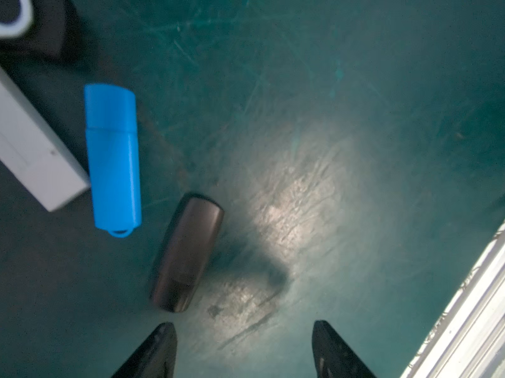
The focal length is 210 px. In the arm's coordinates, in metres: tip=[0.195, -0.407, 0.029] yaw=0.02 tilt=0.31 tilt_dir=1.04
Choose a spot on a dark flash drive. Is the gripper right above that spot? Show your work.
Dark flash drive: pixel (189, 244)
Spot straight below the gripper: (241, 294)
Gap right in the image ≈ -0.023 m
Gap up in the image ≈ 0.030 m
Image right, in the arm's axes = (cos(yaw), sin(yaw)) = (cos(0.02), sin(0.02)) = (1.000, 0.020)
Image up, in the arm's axes = (-sin(yaw), cos(yaw)) = (-0.020, 1.000)
Move = gap right · image right + gap up · image up = -0.023 · (1.000, 0.020) + 0.030 · (-0.020, 1.000) = (-0.024, 0.030) m
Target = tip + move = (0.195, -0.407) + (-0.024, 0.030) = (0.171, -0.377) m
Length of the move = √((-0.024)² + 0.030²) = 0.038 m
Lined up (within 0.02 m)? 0.038 ≥ 0.02, so no
